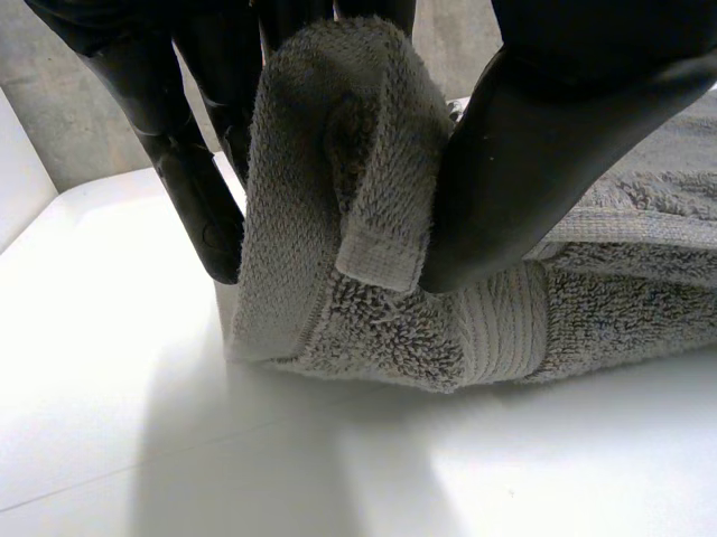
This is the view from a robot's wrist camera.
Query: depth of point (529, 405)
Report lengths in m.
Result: Approximately 0.176 m.
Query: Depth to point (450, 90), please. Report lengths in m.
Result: I'd say 0.698 m.
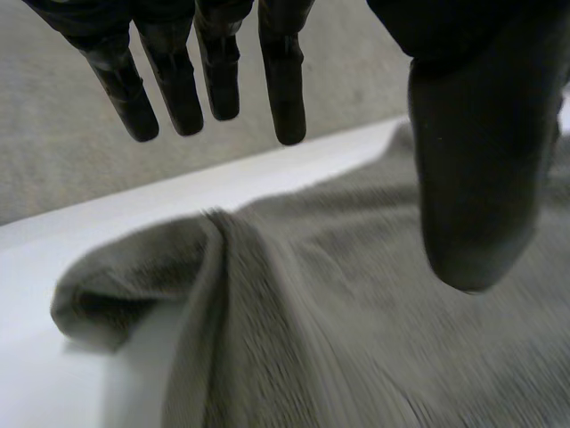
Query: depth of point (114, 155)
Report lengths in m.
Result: Approximately 0.644 m.
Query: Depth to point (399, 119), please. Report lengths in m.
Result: I'd say 0.844 m.
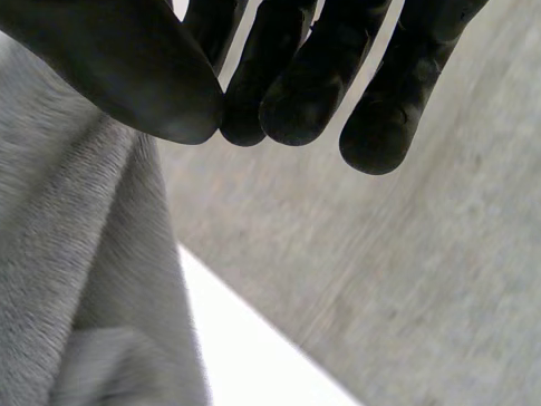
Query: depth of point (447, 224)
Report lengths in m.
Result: Approximately 0.707 m.
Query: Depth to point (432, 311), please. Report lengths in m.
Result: I'd say 0.705 m.
